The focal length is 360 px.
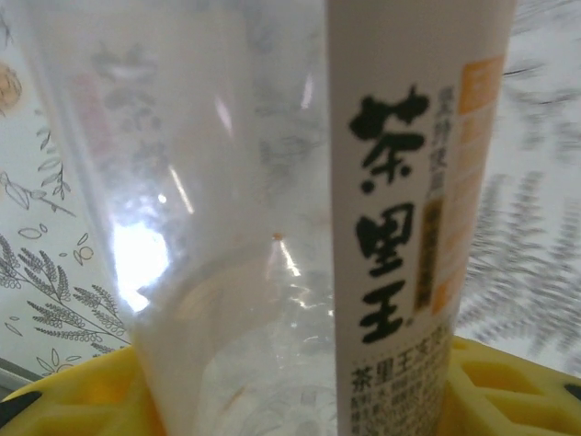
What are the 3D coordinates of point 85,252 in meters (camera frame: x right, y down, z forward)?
(-0.091, 0.015, 0.159)

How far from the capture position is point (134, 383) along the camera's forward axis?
0.223ft

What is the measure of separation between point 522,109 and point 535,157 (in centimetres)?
2.6

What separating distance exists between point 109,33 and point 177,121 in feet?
0.128

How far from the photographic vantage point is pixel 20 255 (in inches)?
6.14

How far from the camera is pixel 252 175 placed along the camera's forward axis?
157 millimetres

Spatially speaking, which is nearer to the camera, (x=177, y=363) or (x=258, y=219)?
(x=177, y=363)

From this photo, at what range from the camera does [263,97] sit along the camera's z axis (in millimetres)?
147

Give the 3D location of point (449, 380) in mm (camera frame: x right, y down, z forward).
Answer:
(29, 30, 65)

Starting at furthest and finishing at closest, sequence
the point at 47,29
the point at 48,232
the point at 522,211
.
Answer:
1. the point at 522,211
2. the point at 48,232
3. the point at 47,29

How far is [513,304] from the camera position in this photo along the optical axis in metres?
0.197

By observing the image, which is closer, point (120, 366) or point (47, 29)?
point (120, 366)

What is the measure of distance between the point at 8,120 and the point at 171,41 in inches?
2.80

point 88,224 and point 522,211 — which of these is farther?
point 522,211

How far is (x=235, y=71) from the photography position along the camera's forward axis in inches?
5.63

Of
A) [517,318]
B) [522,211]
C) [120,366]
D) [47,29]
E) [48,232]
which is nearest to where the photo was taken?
[120,366]

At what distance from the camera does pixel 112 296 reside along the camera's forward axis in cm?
16.7

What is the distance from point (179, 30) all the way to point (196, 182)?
0.059 meters

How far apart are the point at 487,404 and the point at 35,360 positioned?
0.655 ft

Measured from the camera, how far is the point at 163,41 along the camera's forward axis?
0.136 meters

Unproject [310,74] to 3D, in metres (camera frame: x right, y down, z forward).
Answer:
(0.008, -0.059, 0.147)

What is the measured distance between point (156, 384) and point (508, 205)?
0.582ft

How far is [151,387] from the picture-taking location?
6.8 cm
